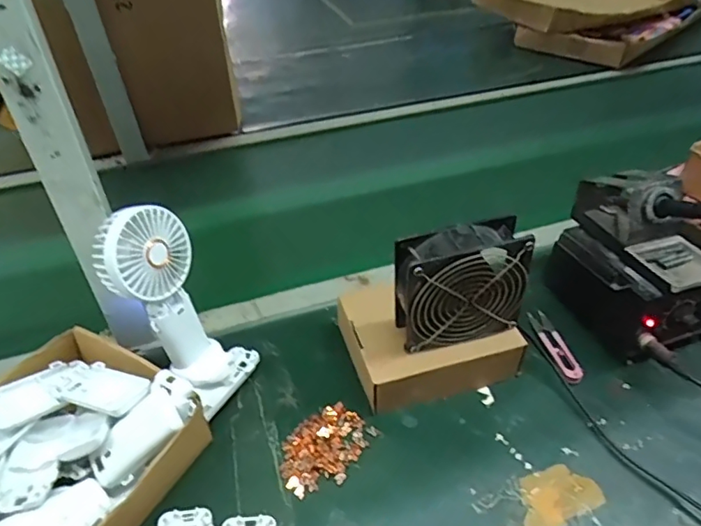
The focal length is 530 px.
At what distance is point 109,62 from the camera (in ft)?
2.694

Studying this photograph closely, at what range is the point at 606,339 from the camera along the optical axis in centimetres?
57.9

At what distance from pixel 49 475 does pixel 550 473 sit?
0.433m

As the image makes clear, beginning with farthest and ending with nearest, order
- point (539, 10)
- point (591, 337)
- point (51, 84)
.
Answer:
point (539, 10), point (591, 337), point (51, 84)

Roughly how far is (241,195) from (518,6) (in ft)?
2.737

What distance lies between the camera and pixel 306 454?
496mm

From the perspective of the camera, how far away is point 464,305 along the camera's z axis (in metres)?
0.497

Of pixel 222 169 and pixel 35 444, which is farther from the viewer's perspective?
pixel 222 169

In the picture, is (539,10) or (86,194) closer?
(86,194)

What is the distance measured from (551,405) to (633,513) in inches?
4.45

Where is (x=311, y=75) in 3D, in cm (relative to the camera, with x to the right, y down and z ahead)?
(-9.5, -45.5, 129.0)

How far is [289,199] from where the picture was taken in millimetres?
1064

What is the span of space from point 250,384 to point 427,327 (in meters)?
0.200

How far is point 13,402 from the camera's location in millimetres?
487

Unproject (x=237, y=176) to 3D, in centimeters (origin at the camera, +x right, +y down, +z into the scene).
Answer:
(-21.3, -16.2, 100.0)

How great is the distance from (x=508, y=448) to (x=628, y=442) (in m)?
0.112

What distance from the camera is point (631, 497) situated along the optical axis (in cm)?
46.5

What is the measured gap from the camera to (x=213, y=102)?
954 mm

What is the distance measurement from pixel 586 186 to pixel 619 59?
814 mm

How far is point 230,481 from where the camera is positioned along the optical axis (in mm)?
480

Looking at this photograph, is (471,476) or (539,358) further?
(539,358)

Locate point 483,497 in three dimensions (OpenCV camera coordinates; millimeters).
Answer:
(116, 205, 465)

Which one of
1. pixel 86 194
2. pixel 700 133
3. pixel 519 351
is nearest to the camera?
pixel 86 194
